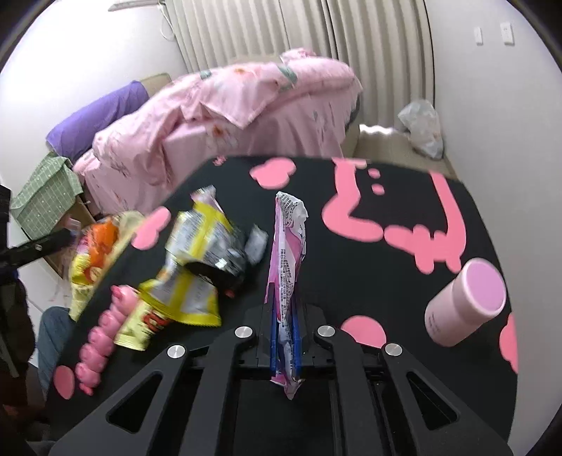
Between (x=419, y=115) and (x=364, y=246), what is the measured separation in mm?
1620

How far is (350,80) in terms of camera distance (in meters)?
0.647

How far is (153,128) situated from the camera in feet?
1.666

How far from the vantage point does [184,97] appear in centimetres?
50.7

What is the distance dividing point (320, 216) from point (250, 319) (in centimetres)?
19.8

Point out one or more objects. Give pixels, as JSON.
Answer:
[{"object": "pink tissue pack", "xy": [288, 245]}, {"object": "pink caterpillar toy", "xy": [98, 336]}, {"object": "pink cup", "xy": [463, 305]}]

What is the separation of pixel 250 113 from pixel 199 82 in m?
0.373

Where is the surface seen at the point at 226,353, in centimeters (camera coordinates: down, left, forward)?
(4.0, 1.9, 6.5)

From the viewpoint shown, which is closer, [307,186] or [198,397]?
[198,397]

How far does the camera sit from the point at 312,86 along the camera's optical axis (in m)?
0.450

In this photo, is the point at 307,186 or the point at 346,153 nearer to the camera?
the point at 307,186

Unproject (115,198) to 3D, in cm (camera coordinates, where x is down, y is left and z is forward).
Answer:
(-21.8, 96.4, 97.6)

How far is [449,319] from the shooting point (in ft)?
0.402

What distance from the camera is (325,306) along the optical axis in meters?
0.185

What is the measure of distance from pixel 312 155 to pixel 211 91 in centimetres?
28.7

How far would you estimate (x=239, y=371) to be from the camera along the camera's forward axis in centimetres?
6.4

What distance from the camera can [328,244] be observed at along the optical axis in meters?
0.234

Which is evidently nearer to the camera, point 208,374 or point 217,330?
point 208,374
